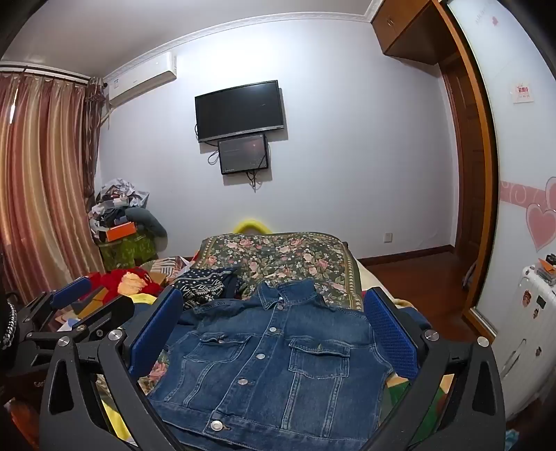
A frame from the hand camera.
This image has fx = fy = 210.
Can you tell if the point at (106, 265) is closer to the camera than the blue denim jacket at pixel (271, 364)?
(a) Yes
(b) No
(b)

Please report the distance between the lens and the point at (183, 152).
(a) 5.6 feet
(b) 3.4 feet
(a)

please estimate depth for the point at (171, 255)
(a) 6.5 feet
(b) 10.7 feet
(a)

